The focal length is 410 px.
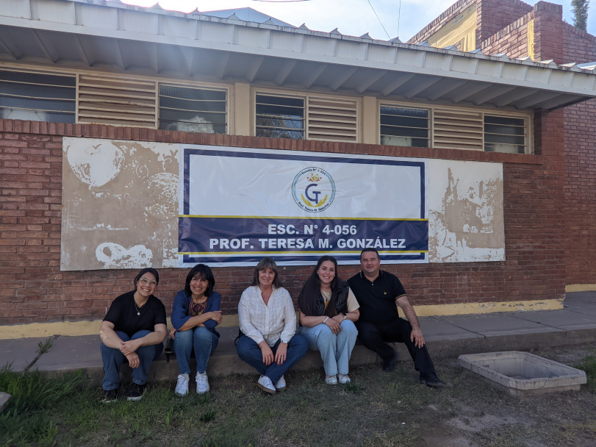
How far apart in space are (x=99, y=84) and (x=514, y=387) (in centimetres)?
560

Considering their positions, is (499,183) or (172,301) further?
(499,183)

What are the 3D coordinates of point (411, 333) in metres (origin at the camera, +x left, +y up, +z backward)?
(-1.15, -1.12, -4.17)

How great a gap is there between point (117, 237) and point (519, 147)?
6379mm

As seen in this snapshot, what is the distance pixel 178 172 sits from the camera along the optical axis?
5141mm

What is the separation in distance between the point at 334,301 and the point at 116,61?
3.85 metres

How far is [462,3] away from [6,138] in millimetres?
11165

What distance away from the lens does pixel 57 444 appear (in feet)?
9.46

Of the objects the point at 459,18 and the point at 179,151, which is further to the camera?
the point at 459,18

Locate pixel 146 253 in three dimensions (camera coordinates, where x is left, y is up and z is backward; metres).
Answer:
(1.85, -0.36, -5.01)

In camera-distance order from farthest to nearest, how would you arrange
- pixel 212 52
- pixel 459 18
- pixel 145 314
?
pixel 459 18 → pixel 212 52 → pixel 145 314

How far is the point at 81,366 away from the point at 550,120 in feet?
24.6

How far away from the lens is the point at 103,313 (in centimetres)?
489

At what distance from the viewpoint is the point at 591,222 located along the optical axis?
27.6ft

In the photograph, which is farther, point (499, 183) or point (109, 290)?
point (499, 183)

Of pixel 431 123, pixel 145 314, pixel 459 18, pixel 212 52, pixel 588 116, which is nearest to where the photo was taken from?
pixel 145 314

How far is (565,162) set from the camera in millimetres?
8297

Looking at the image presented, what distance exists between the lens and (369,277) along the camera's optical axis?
4598 mm

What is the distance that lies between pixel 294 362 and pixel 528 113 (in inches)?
231

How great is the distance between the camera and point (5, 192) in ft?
15.2

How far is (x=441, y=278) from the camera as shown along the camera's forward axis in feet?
20.2

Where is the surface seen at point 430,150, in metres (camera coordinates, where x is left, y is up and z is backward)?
(-1.98, 1.09, -6.14)

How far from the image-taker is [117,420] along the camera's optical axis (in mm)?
3186
